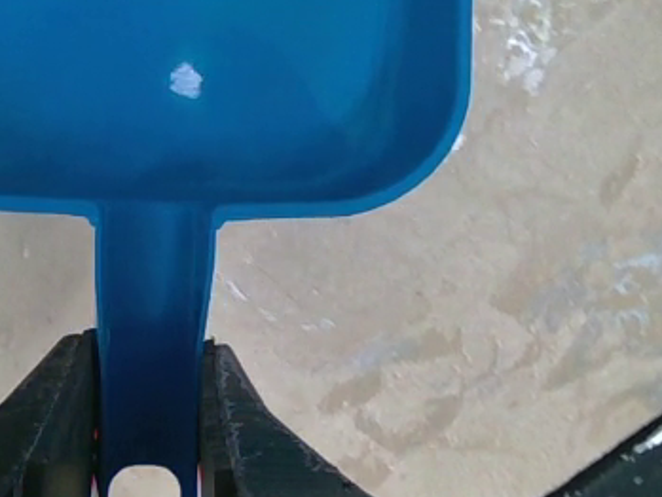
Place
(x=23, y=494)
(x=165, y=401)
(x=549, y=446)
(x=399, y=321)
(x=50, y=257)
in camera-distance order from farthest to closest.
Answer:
(x=549, y=446), (x=399, y=321), (x=50, y=257), (x=165, y=401), (x=23, y=494)

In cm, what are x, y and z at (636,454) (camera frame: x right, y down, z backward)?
(8.6, 5.9, -25.3)

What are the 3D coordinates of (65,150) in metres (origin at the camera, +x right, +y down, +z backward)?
(-0.050, -0.018, -0.146)

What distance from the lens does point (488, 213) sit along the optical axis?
0.725 ft

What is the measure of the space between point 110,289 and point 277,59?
5.7 cm

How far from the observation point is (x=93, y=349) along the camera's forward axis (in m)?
0.14

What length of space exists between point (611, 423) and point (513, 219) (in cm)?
7.2

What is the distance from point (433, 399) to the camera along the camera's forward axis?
236 mm

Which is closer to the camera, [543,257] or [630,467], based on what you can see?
[543,257]

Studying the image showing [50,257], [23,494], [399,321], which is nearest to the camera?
[23,494]

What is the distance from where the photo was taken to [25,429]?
0.10 meters

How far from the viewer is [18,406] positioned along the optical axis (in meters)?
0.10

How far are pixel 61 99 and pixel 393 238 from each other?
0.10 meters

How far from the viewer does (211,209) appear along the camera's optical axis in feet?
0.46

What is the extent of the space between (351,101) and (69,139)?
0.183 ft

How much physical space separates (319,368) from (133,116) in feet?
0.33

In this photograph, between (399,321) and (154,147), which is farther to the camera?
(399,321)

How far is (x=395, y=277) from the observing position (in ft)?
0.73

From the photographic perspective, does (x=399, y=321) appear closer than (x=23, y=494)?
No

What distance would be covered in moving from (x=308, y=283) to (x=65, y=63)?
0.09 metres

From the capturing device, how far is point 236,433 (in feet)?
0.32

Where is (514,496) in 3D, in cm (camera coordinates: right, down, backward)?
(5.2, 7.2, -25.2)

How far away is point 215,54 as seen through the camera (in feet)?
0.51
